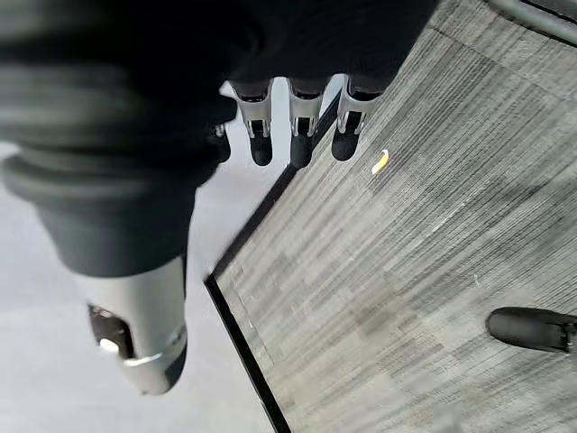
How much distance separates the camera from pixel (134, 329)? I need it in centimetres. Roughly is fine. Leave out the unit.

8

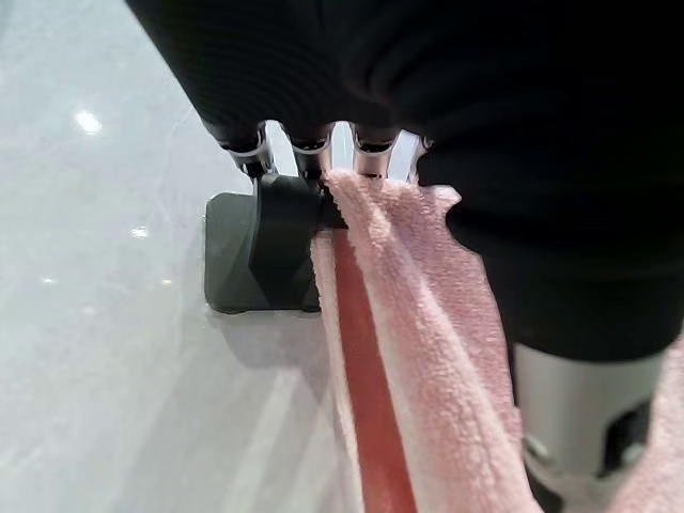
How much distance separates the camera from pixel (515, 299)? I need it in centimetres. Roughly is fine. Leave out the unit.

6

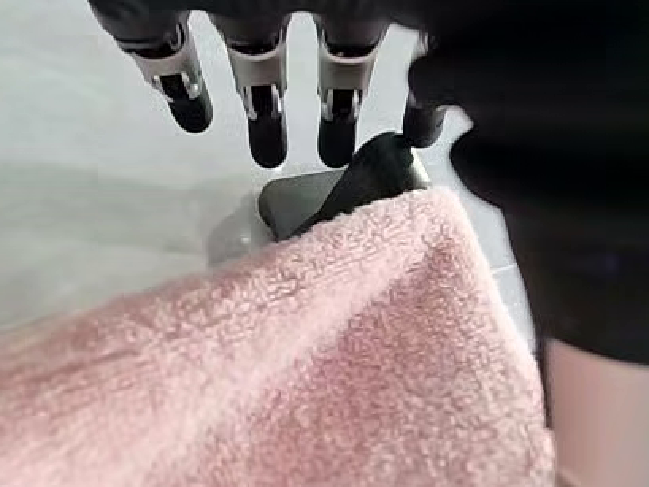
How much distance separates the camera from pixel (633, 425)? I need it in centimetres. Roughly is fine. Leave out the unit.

8

